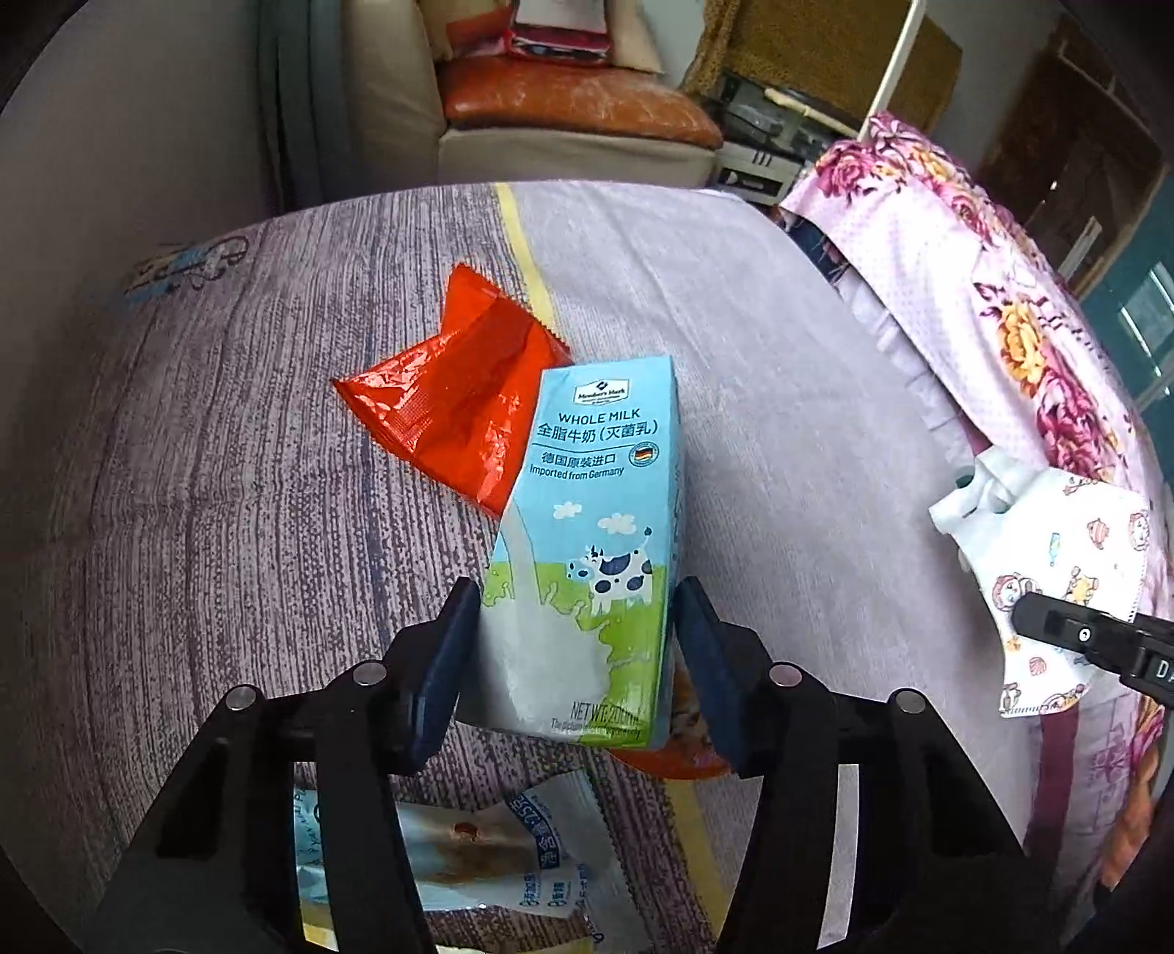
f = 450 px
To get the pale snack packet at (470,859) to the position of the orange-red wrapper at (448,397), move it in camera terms 14 mm left, 136 mm up and 59 mm forward.
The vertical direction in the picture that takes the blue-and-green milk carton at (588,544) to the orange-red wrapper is up.
